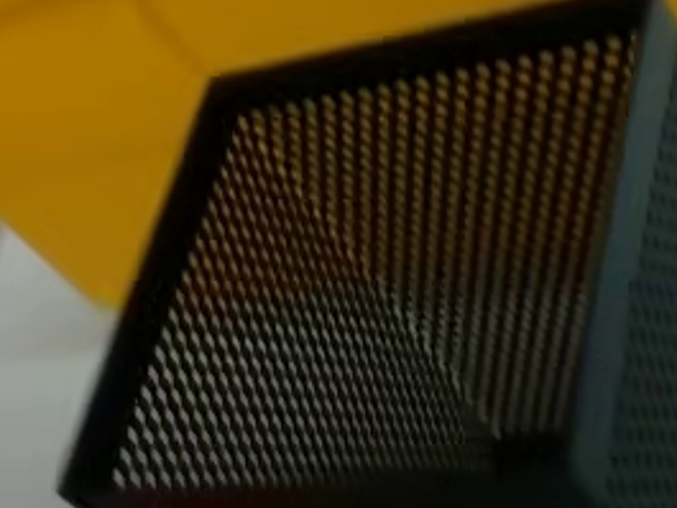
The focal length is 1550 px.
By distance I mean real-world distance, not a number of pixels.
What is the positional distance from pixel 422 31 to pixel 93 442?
7.1cm

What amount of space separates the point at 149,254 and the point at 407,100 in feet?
0.142

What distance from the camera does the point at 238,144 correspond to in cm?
23.5

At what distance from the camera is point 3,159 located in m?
0.339

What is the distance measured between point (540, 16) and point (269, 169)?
5.5 centimetres

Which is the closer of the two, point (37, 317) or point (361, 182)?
point (361, 182)

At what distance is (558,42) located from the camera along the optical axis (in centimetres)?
20.8

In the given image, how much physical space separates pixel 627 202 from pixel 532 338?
0.086 metres

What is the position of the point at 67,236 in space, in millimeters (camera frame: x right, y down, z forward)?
(-63, -4, 363)

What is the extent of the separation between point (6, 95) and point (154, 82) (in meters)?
0.035

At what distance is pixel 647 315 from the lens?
0.591 ft

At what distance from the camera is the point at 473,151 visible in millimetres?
229

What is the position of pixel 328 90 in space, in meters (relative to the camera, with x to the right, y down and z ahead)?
(-0.001, -0.024, 0.227)

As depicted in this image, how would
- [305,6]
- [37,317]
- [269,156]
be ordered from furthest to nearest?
[37,317]
[305,6]
[269,156]

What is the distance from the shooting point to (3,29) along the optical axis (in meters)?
0.298

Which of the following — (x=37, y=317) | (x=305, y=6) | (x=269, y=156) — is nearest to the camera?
(x=269, y=156)

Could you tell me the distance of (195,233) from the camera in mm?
224

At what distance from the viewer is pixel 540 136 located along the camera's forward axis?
22.3 cm

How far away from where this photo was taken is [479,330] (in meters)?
0.267

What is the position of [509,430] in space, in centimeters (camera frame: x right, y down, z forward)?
(3.1, 3.2, 28.6)

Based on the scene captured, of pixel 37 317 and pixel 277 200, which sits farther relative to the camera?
pixel 37 317
